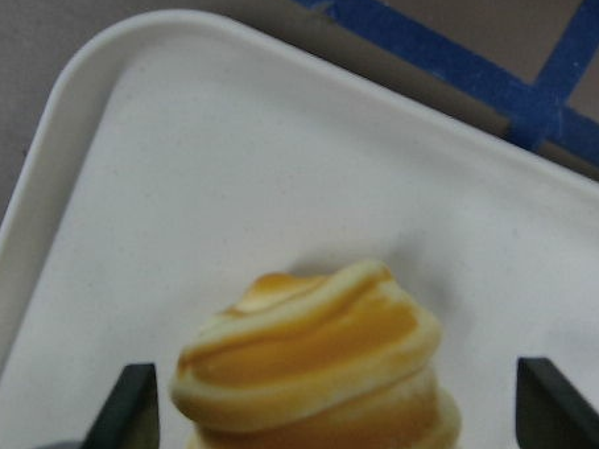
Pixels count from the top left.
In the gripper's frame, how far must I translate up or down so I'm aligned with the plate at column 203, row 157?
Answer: Up by 56 millimeters.
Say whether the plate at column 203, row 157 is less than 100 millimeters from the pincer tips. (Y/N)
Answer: Y.
